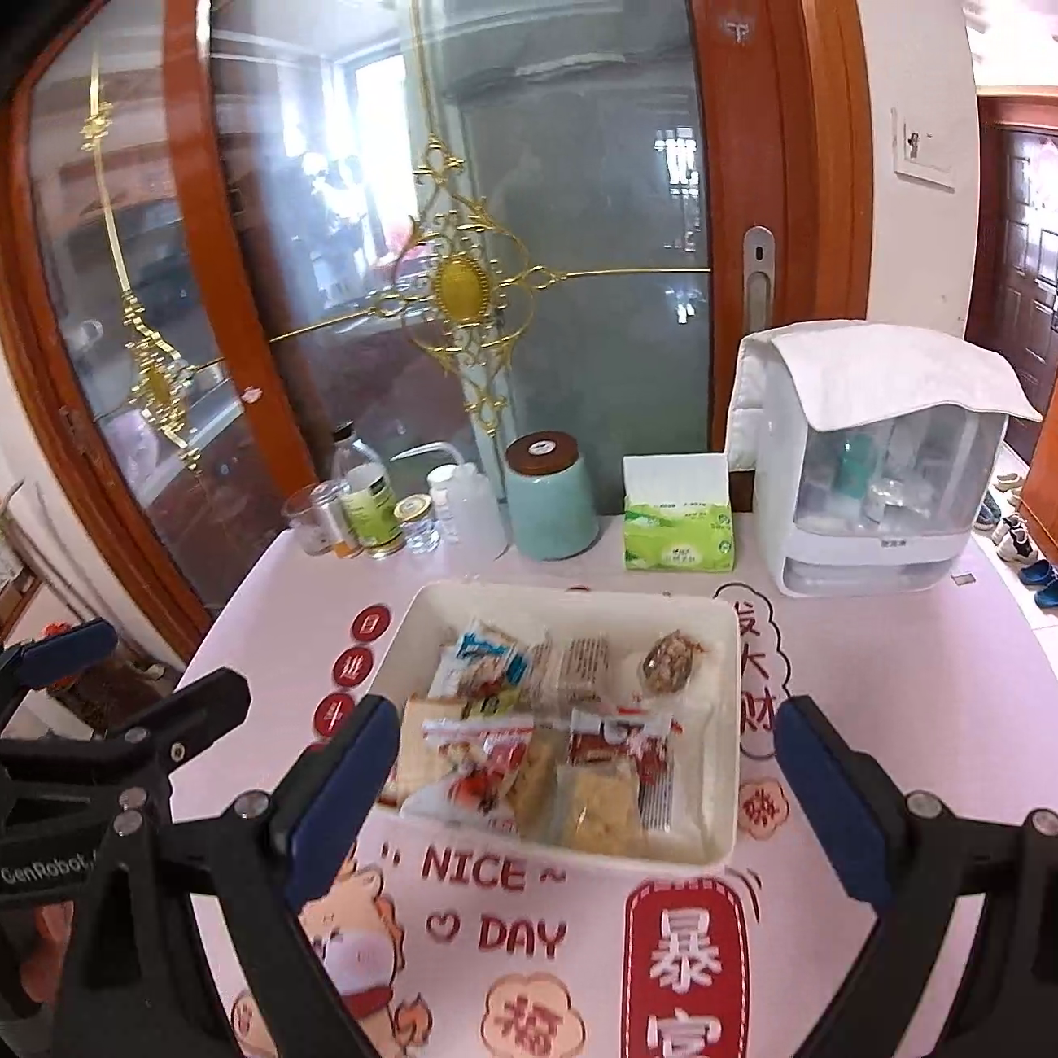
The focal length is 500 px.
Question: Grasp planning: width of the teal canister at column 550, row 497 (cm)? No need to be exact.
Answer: 10 cm

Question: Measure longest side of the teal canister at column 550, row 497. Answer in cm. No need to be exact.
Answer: 16 cm

